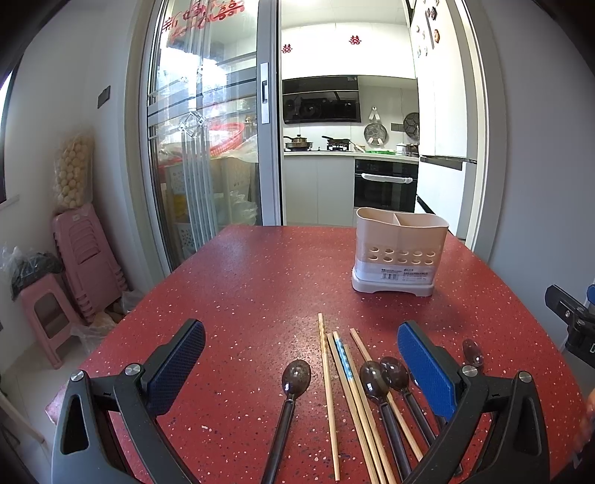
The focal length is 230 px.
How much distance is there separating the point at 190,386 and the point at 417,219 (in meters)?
0.434

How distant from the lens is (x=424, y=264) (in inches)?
13.29

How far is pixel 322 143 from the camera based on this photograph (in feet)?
7.443

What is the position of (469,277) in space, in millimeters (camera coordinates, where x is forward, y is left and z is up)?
(403, -370, -50)

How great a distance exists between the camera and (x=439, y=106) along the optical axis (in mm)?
735

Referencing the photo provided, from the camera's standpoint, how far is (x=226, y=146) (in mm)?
753

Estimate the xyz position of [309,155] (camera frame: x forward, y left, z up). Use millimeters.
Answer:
(1981, -86, 915)

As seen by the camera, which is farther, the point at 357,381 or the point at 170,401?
the point at 357,381

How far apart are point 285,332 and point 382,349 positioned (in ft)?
0.439

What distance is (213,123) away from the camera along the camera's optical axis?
0.693 metres

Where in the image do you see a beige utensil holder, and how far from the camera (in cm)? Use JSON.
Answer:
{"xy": [400, 253], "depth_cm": 33.9}

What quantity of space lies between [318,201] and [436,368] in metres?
2.155

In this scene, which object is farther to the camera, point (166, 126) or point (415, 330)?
point (166, 126)

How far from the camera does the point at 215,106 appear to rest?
655 mm

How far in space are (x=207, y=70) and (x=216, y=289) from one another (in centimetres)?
78.4

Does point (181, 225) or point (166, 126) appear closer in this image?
point (166, 126)

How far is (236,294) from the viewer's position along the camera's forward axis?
391 millimetres

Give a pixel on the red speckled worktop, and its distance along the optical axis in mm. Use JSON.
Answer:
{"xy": [242, 290], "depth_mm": 398}

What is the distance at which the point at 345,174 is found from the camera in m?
1.956
